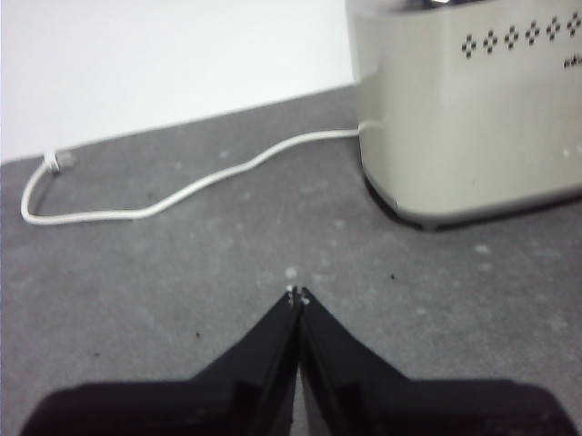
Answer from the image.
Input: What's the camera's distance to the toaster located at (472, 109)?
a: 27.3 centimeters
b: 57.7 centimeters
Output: a
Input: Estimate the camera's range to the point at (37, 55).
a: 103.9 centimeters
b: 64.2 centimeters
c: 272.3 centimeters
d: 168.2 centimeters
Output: b
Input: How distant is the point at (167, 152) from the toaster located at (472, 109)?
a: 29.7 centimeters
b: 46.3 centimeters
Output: b
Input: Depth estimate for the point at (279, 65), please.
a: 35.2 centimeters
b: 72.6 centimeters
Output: b
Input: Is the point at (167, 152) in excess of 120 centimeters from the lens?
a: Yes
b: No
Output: b
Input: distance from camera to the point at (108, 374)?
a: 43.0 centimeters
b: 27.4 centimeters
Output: b
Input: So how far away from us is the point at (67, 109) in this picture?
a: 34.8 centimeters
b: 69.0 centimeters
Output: b
